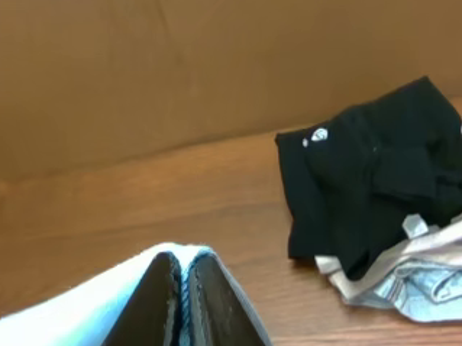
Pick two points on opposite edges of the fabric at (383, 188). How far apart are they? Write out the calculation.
Real size ≈ 19.3 cm
Endpoints: (351, 108), (404, 239)
Apparent size = √((404 - 351)² + (239 - 108)²) = 141 px
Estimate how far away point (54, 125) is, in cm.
87.1
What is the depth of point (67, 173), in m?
0.961
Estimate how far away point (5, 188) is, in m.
0.976
